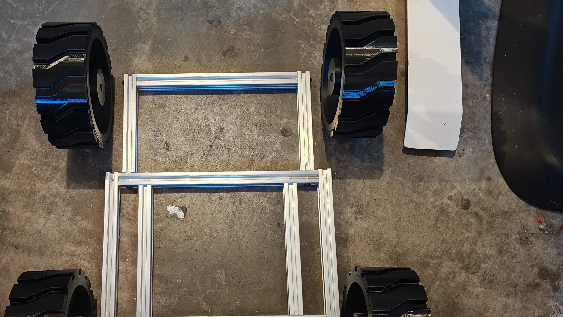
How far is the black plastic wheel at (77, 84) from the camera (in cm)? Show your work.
Edges: (72, 22), (72, 147)
Actual size ≈ 18.2 cm
Apparent size = 147 - 22 = 125 px
Focal length ≈ 510 px
Depth = focal length · actual size / apparent size = 510 · 18.2 / 125 = 74.3 cm
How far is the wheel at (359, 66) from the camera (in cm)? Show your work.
Edges: (359, 11), (359, 137)
Actual size ≈ 18.6 cm
Apparent size = 137 - 11 = 126 px
Depth = focal length · actual size / apparent size = 510 · 18.6 / 126 = 75.3 cm
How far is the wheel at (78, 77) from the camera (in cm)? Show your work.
Edges: (73, 22), (73, 147)
Actual size ≈ 18.2 cm
Apparent size = 147 - 22 = 125 px
Depth = focal length · actual size / apparent size = 510 · 18.2 / 125 = 74.3 cm
